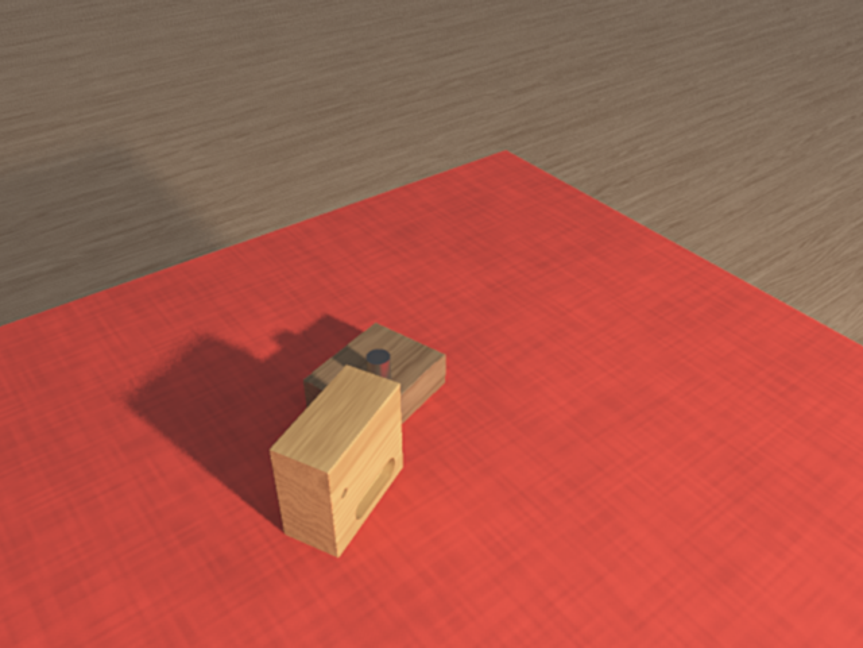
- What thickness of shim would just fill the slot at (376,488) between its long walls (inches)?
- approximately 0.6 inches
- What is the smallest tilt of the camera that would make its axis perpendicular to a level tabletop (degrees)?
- approximately 52 degrees
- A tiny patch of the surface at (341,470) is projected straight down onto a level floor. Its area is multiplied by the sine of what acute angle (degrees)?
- approximately 1 degree
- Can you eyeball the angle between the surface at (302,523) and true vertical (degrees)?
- approximately 0 degrees
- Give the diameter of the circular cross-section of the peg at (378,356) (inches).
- approximately 0.6 inches
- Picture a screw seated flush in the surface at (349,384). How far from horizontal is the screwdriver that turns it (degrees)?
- approximately 90 degrees
